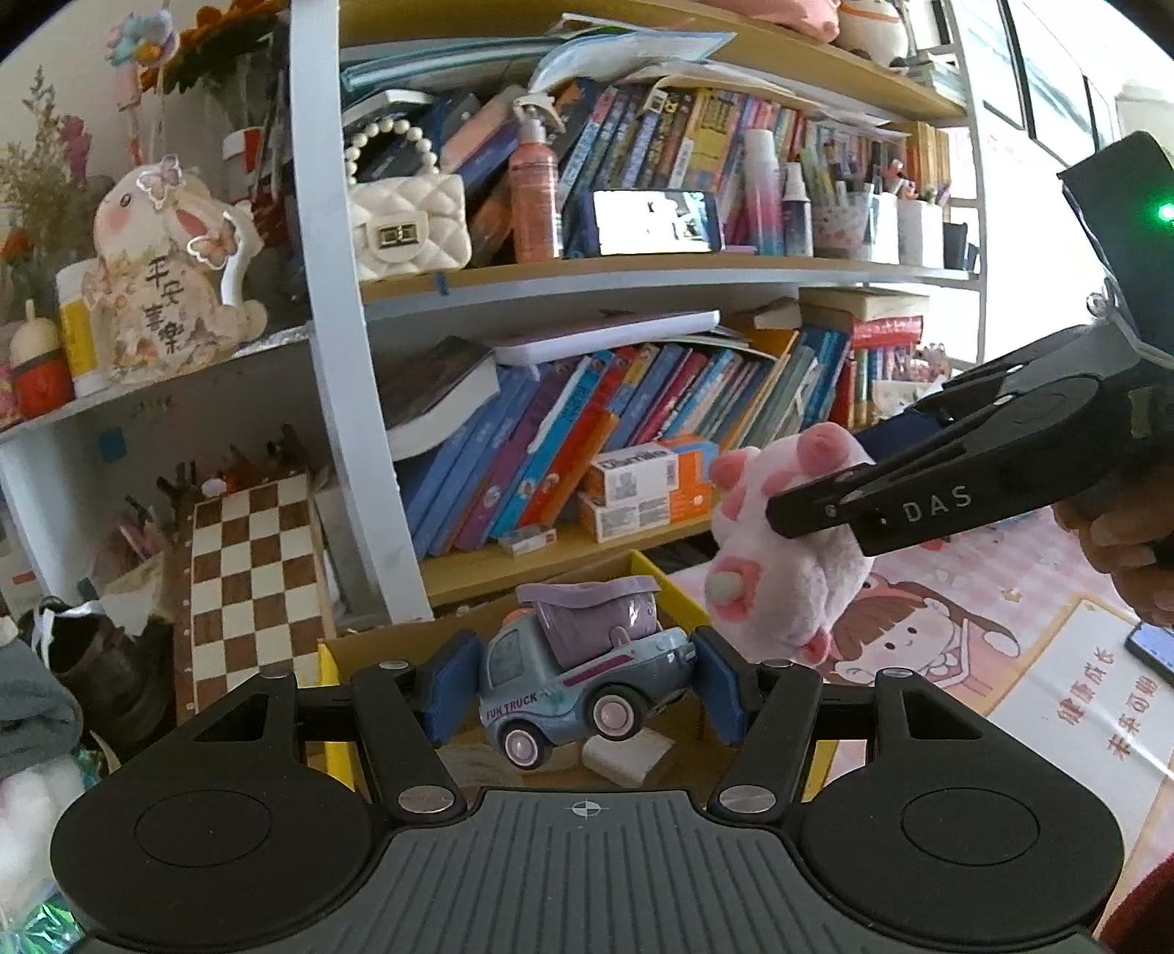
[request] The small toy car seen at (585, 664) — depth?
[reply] Roughly 122mm from the viewpoint.
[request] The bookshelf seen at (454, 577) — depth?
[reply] Roughly 541mm from the viewpoint.
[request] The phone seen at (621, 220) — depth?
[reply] Roughly 503mm from the viewpoint.
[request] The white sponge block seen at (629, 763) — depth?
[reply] Roughly 332mm from the viewpoint.
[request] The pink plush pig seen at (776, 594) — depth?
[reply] Roughly 209mm from the viewpoint.
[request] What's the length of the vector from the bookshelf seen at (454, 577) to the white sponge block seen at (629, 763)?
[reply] Approximately 282mm.
